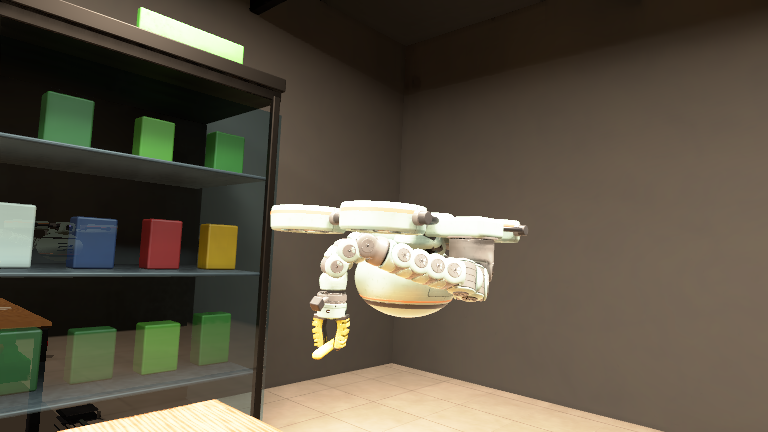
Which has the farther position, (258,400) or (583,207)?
(583,207)

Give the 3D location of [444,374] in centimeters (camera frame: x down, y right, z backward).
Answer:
(192.4, 73.4, -590.4)

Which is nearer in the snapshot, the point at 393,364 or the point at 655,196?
the point at 655,196

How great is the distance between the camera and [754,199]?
4012mm

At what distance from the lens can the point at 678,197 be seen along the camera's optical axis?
4.385 m

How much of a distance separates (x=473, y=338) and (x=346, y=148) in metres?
2.719

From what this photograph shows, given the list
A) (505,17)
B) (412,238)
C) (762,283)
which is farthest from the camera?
(505,17)

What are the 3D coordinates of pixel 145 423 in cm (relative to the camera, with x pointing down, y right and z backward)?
(70.2, -80.7, -164.5)

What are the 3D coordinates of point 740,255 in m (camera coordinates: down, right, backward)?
(0.328, 2.963, -4.043)

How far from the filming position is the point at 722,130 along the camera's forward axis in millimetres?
4203

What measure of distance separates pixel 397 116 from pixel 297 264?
2555 mm

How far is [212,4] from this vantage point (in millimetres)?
4664

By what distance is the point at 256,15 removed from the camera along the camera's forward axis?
16.479 feet

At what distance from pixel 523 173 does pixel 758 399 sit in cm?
286.5

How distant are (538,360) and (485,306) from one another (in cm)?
81.9

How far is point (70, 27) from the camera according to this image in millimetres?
2648

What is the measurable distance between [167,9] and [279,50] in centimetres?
120.0

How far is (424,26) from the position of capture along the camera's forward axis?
6.186m

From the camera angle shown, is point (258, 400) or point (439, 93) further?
point (439, 93)

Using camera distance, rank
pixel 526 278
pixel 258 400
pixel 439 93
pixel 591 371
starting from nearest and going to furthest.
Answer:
pixel 258 400 < pixel 591 371 < pixel 526 278 < pixel 439 93

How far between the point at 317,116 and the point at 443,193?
6.000ft

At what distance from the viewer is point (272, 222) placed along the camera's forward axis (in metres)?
1.485

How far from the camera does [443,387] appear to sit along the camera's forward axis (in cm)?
540.3
